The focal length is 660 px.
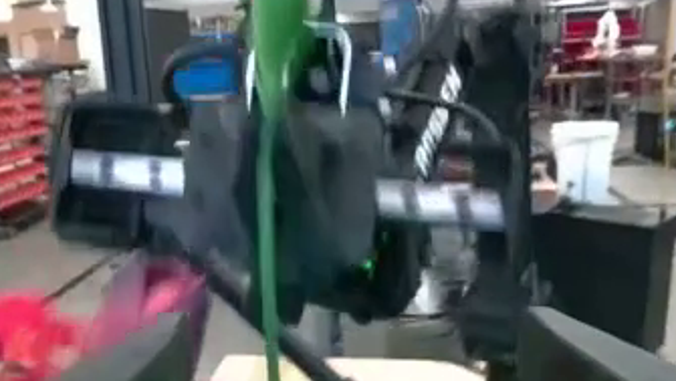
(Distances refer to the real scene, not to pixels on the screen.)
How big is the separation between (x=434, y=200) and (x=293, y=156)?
0.248 feet

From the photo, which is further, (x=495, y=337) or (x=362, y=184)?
(x=495, y=337)

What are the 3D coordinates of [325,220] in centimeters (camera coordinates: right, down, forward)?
(-0.4, 1.0, 21.1)

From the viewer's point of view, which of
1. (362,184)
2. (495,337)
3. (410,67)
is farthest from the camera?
(495,337)

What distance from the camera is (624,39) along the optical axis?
208.96 inches

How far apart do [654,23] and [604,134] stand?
49.60 inches

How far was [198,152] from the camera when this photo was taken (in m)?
0.216

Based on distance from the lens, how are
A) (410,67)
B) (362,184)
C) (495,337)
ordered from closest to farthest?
1. (362,184)
2. (410,67)
3. (495,337)

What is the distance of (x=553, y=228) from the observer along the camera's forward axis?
2.560 m

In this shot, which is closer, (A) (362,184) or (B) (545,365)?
(B) (545,365)

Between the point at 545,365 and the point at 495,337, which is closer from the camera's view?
the point at 545,365

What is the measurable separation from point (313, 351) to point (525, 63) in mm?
341

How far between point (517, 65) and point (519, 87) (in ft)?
0.054

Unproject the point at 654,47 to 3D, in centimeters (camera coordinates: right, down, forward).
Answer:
(240.0, -108.0, 529.9)

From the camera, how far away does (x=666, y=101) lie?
5.304 metres

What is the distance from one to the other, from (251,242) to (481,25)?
324 millimetres

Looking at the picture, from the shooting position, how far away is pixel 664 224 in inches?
97.82

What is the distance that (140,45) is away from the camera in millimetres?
603

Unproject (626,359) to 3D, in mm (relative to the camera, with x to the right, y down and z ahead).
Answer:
(37, 22, 86)

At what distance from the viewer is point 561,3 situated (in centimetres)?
523.5

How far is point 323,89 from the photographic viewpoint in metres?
0.262

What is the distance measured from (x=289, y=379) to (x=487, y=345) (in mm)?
273

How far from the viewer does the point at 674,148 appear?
5331mm
